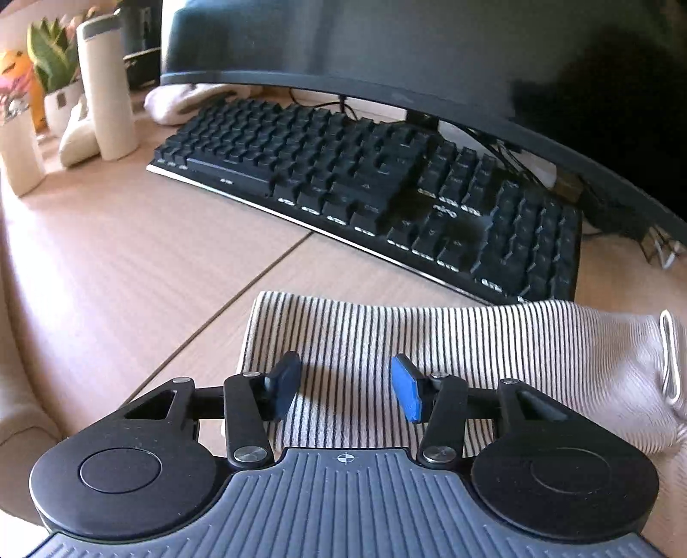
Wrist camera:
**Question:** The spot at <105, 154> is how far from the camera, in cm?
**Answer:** about 31.6cm

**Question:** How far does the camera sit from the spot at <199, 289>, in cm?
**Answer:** about 19.4cm

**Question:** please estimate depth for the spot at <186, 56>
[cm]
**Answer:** about 31.0cm

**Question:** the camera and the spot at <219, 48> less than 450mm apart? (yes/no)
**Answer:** yes

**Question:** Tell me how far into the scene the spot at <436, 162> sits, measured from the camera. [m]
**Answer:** about 0.230m

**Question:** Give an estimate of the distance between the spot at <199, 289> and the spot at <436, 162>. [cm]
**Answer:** about 19.5cm

